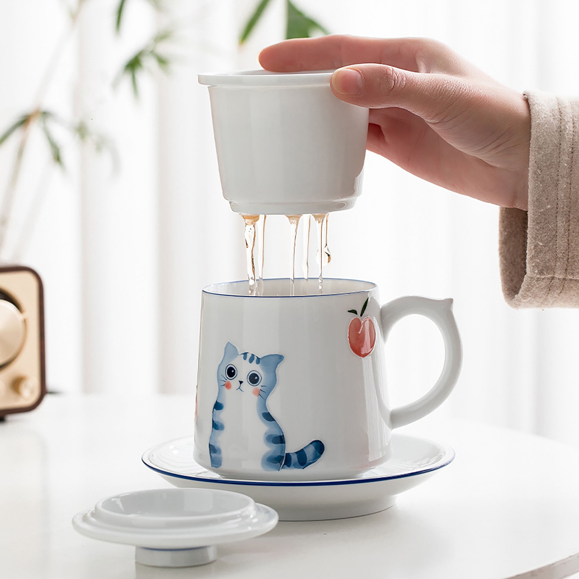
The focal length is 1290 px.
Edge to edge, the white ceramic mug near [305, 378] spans 12.6 centimeters.
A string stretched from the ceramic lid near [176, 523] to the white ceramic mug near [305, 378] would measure 9.9 centimeters.
